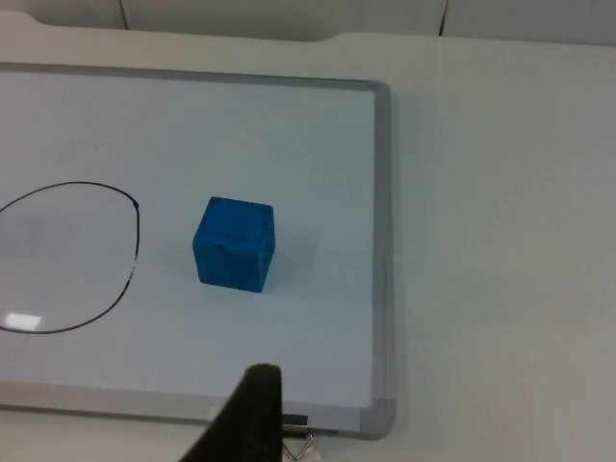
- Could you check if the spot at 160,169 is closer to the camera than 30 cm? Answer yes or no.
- no
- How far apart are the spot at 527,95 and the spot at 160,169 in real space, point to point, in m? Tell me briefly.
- A string stretched from the spot at 527,95 to the spot at 160,169 would measure 0.393 m.
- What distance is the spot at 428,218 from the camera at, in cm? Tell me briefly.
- In camera coordinates, the spot at 428,218 has a depth of 51.8 cm.
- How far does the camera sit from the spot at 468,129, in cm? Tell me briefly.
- Along the camera's viewing axis, the spot at 468,129 is 59.7 cm out.
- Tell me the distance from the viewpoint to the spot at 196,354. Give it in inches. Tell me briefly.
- Relative to the camera, the spot at 196,354 sits at a depth of 16.8 in.
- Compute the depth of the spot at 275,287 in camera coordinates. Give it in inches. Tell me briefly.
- In camera coordinates, the spot at 275,287 has a depth of 18.3 in.
